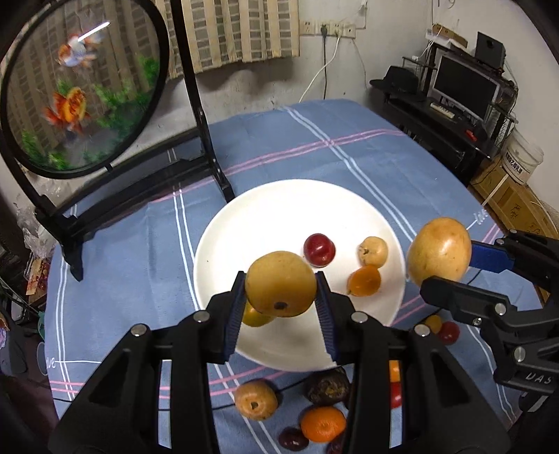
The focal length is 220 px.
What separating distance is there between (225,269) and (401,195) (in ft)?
0.99

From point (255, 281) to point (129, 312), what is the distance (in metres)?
0.26

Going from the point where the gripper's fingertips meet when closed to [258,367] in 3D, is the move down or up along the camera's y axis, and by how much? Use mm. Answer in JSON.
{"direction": "down", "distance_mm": 125}

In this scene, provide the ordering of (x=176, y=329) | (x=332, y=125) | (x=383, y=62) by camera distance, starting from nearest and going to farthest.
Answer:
(x=176, y=329) → (x=332, y=125) → (x=383, y=62)

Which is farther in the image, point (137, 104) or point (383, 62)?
point (383, 62)

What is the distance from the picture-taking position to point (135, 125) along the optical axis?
0.24m

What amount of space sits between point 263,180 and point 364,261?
0.693 feet

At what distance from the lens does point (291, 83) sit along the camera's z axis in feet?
2.99

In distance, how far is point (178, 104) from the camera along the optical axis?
0.78m

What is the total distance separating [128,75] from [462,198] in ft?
1.99

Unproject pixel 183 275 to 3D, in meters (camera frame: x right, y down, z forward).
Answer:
(-0.131, 0.073, 0.266)

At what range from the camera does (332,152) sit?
38.6 cm

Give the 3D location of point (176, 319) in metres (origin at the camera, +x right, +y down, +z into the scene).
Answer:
(-0.129, 0.123, 0.228)

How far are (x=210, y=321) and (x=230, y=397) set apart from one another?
18.5cm

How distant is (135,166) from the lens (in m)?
0.28

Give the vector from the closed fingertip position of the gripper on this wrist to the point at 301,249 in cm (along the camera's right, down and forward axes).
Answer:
(2.9, 0.1, 14.9)

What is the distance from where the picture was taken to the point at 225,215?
0.949 ft

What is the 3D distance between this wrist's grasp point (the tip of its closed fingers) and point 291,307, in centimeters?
3.0

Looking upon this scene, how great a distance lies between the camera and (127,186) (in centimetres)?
30.1

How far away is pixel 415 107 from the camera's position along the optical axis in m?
0.77

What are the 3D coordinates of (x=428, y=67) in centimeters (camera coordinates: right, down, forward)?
(95.6, -99.0, 85.0)

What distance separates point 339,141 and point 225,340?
42.0cm

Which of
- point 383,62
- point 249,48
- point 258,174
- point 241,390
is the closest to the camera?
point 241,390

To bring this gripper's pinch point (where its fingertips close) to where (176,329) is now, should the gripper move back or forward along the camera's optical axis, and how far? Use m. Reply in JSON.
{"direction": "back", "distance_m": 0.064}

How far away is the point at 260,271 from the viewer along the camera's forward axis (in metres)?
0.10

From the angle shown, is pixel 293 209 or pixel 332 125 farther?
pixel 332 125
